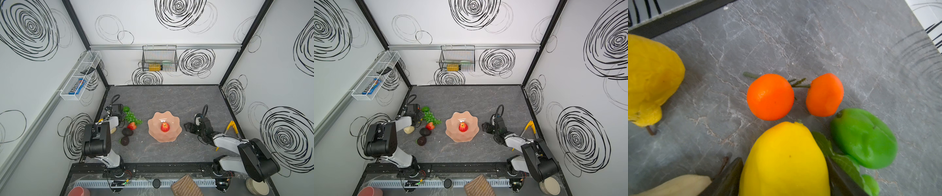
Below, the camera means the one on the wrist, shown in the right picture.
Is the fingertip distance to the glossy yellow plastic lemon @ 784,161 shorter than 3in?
yes
